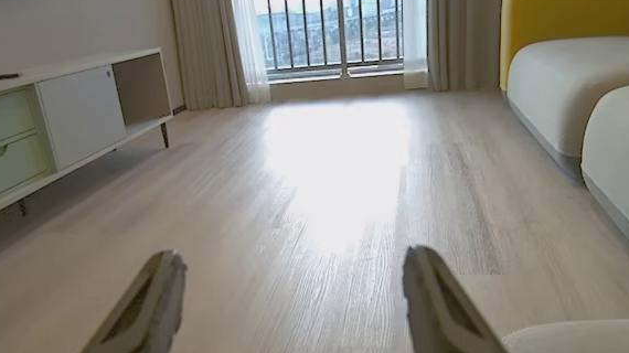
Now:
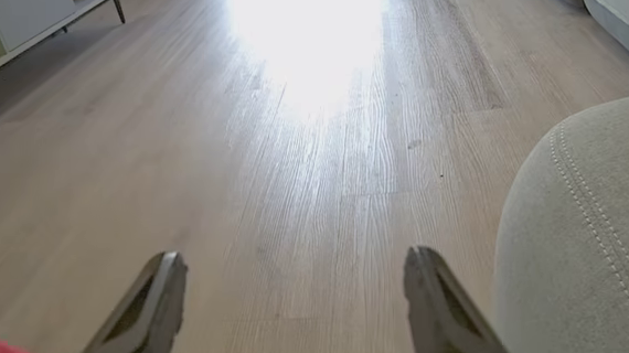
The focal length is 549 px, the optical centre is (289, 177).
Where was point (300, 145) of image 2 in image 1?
[308, 290]
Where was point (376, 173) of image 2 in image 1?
[375, 327]
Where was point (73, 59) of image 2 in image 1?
[114, 178]
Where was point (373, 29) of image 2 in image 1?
[391, 181]
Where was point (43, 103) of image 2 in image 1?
[80, 218]
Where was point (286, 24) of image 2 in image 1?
[312, 168]
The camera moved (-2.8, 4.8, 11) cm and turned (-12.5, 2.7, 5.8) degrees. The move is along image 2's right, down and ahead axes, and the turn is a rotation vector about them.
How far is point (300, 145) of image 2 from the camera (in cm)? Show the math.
Same point in image 1: (308, 290)
Lens distortion: small
Without the rotation = (308, 290) rotated by (12.5, -2.7, -5.8) degrees = (287, 168)
Disparity in y = 168 - 145 = 23 px
Pixels from centre = 168 - 177 = -9 px
Depth = (focal length * move down - pixels from centre * move ahead) / disparity = (549 * 4.8 - (-9) * 11) / 23 = (2635.2 - (-99)) / 23 = 2734.2 / 23 = 118.9 cm
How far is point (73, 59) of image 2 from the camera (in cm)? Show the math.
Same point in image 1: (114, 178)
Lens distortion: small
Without the rotation = (114, 178) rotated by (12.5, -2.7, -5.8) degrees = (76, 76)
Disparity in y = 76 - 59 = 17 px
Pixels from centre = 76 - 177 = -101 px
Depth = (focal length * move down - pixels from centre * move ahead) / disparity = (549 * 4.8 - (-101) * 11) / 17 = (2635.2 - (-1111)) / 17 = 3746.2 / 17 = 220.4 cm
